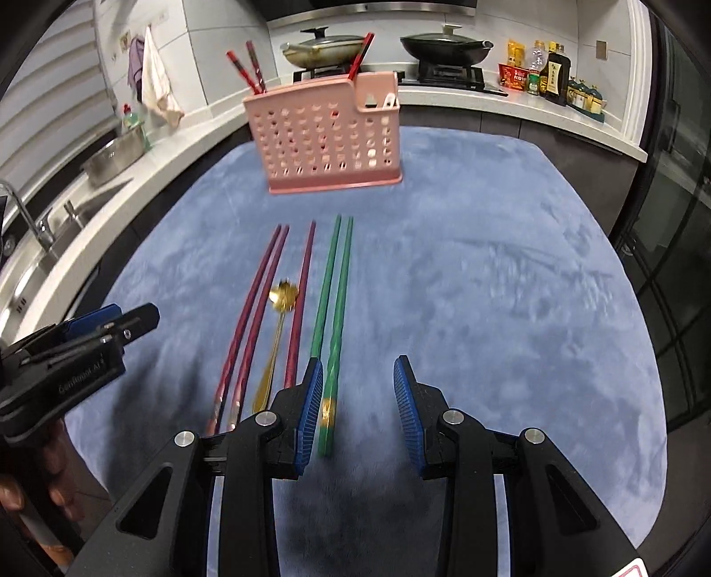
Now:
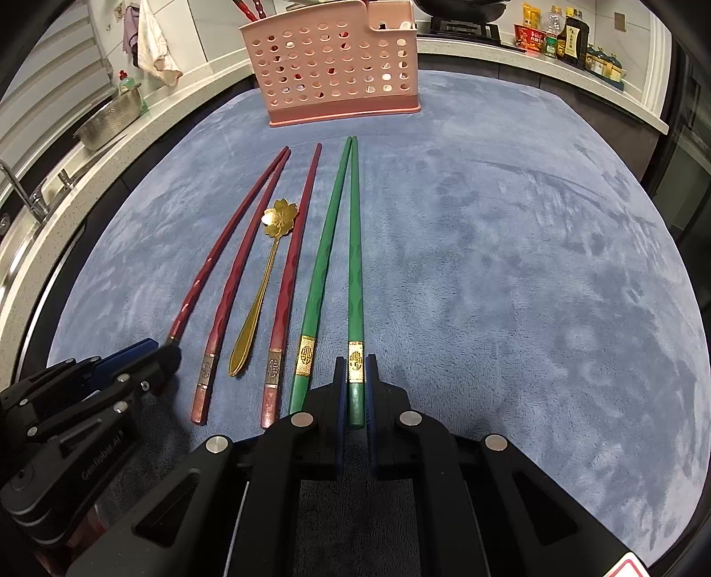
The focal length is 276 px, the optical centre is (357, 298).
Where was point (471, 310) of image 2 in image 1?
[426, 373]
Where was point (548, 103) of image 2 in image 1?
[522, 156]
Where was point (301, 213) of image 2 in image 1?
[300, 294]
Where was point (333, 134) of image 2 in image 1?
[325, 209]
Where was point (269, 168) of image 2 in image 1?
[272, 243]
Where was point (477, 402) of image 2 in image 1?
hidden
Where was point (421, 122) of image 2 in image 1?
[401, 197]
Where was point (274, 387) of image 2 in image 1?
hidden
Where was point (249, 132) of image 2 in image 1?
[251, 198]
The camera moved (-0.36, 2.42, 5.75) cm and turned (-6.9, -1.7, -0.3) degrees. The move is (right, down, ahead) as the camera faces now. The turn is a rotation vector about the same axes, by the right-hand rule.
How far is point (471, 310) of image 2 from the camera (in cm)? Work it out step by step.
In image 1: (426, 373)
Lens distortion: too large to triangulate
Estimated depth ≈ 13.1 cm
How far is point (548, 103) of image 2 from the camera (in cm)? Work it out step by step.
In image 1: (522, 156)
Lens distortion: too large to triangulate
Estimated depth ≈ 28.6 cm
